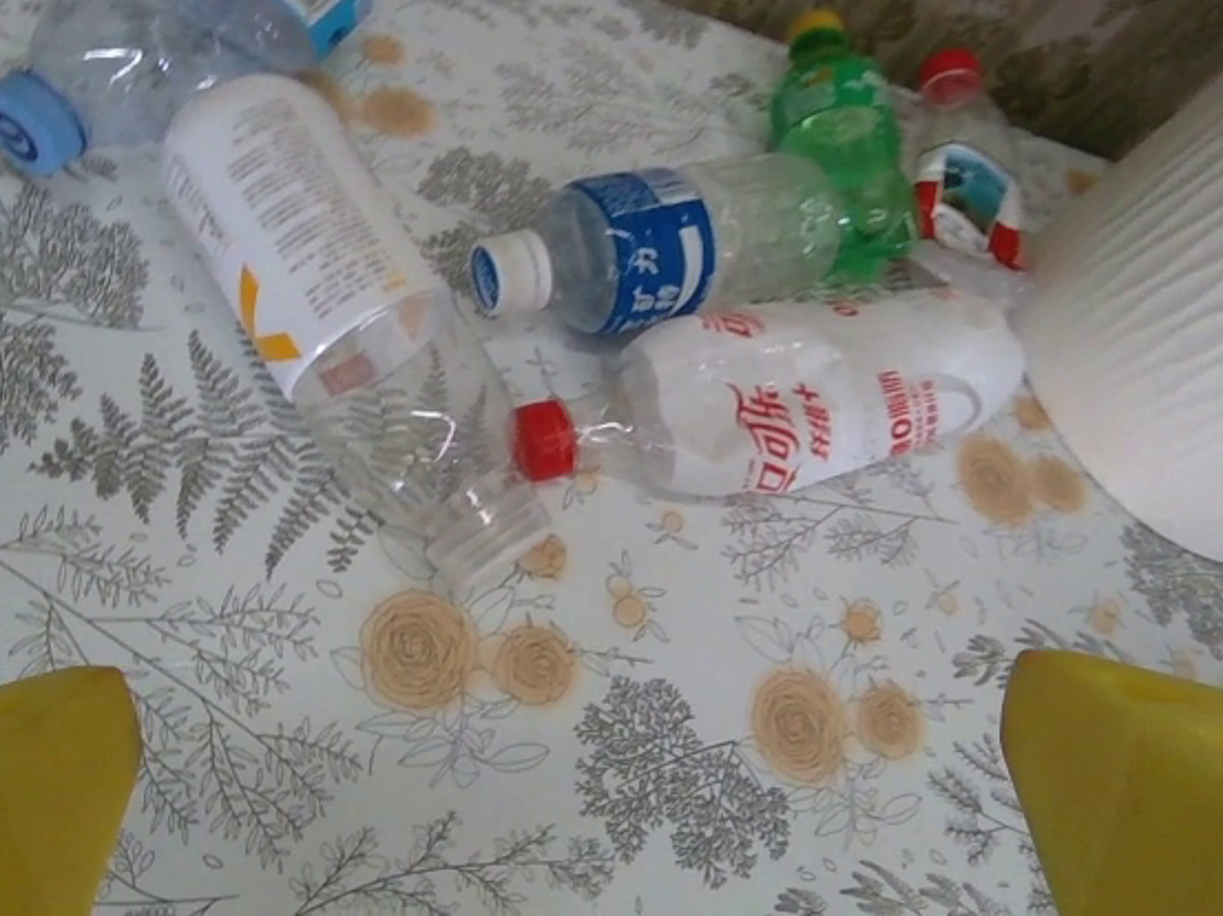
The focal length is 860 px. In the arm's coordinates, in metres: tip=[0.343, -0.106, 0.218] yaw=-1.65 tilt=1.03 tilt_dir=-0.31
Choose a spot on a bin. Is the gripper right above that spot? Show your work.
Bin: pixel (1159, 297)
Spot straight below the gripper: (328, 823)
Error right in the image: about 0.331 m
Error up in the image: about 0.211 m
Image right, in the arm's axes = (cos(yaw), sin(yaw)) = (cos(-1.65), sin(-1.65)) = (-0.079, -0.997)
Image up, in the arm's axes = (-sin(yaw), cos(yaw)) = (0.997, -0.079)
Move = error right * image right + error up * image up = 0.331 * (-0.079, -0.997) + 0.211 * (0.997, -0.079) = (0.184, -0.347) m
Target = tip + move = (0.343, -0.106) + (0.184, -0.347) = (0.527, -0.453) m
Length of the move = sqrt(0.184^2 + (-0.347)^2) = 0.393 m
Lined up (within 0.02 m)? 0.393 >= 0.02, so no
